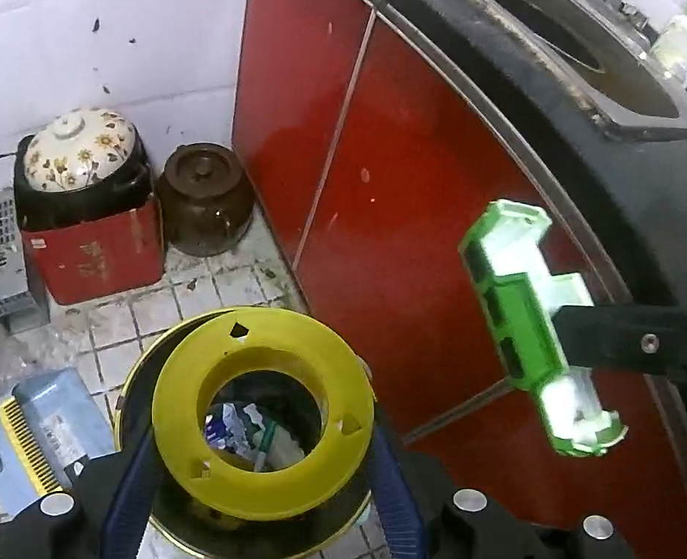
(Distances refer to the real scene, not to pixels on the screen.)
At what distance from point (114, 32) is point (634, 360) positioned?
34.78 inches

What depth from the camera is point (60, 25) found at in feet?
1.956

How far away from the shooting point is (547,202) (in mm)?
333

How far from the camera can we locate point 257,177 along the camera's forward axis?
962 mm

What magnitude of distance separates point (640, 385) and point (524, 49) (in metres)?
0.277

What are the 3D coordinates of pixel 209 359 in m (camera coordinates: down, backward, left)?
(0.021, -0.113, 0.034)

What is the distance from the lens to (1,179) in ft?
2.557

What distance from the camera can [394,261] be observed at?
0.574 m

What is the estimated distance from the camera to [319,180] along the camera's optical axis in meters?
0.697

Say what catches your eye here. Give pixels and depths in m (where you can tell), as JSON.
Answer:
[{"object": "yellow spool", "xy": [262, 411], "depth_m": 0.611}, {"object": "trash bin", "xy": [249, 535]}]

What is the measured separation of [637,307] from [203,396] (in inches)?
4.98

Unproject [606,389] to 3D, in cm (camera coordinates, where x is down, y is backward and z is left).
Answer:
(8.5, -32.3, -22.1)

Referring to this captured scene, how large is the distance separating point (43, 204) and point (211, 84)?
1.459ft

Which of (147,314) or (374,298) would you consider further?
(147,314)

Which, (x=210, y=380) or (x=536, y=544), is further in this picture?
(x=210, y=380)

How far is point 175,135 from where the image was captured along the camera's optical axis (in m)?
0.961

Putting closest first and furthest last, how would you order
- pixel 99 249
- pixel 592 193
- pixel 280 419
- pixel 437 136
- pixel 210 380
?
pixel 210 380 < pixel 592 193 < pixel 437 136 < pixel 280 419 < pixel 99 249
